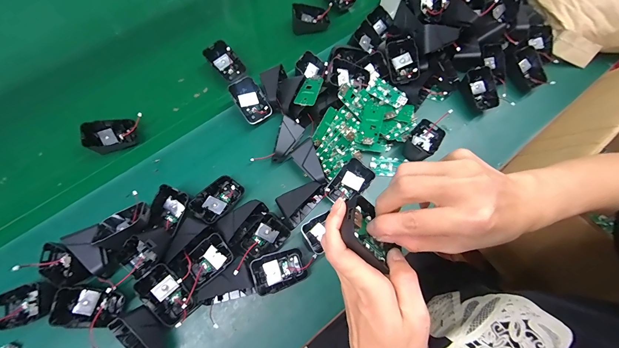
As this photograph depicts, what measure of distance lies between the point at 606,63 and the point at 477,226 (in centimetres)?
61.9

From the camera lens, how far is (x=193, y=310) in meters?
0.354

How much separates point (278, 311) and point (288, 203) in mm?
143

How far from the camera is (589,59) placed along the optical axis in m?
0.509

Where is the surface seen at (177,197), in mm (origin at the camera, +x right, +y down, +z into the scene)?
(-181, 32, 380)

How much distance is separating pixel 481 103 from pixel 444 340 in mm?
377

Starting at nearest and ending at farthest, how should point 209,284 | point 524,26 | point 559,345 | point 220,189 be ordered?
point 559,345
point 209,284
point 220,189
point 524,26

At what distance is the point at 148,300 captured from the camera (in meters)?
0.336

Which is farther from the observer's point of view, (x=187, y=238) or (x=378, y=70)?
(x=378, y=70)

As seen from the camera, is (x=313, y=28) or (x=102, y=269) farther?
(x=313, y=28)

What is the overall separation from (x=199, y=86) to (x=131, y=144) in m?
0.146

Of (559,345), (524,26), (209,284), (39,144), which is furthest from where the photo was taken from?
(524,26)

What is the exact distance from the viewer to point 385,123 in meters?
0.429

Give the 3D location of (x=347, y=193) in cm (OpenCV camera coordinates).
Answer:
(5.5, 2.8, 40.5)

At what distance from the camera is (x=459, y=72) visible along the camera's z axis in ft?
1.595

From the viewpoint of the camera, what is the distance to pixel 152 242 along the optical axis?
337 mm

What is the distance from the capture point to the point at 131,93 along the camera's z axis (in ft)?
1.805

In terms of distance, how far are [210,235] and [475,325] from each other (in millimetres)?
304

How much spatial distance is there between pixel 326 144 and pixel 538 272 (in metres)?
0.366

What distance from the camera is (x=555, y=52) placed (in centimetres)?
50.0

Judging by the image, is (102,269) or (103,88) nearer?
(102,269)

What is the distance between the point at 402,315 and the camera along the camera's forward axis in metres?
0.200

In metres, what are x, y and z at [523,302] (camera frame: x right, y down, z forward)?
(0.190, 0.114, 0.246)
